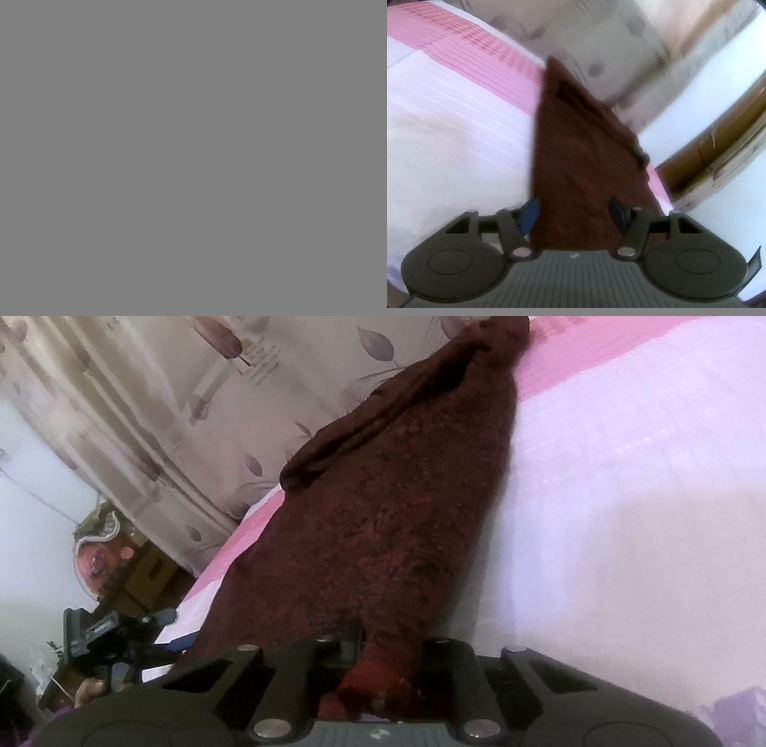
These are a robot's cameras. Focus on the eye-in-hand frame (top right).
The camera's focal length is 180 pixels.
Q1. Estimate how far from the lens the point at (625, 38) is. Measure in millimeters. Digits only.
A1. 506

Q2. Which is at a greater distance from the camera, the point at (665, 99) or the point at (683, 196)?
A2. point at (683, 196)

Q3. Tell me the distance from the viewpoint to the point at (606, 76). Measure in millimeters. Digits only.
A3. 625

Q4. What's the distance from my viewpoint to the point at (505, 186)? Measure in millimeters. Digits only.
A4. 157

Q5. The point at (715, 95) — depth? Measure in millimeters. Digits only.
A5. 714

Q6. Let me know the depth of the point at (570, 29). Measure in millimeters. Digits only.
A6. 469

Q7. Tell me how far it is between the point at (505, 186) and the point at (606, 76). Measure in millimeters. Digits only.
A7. 604

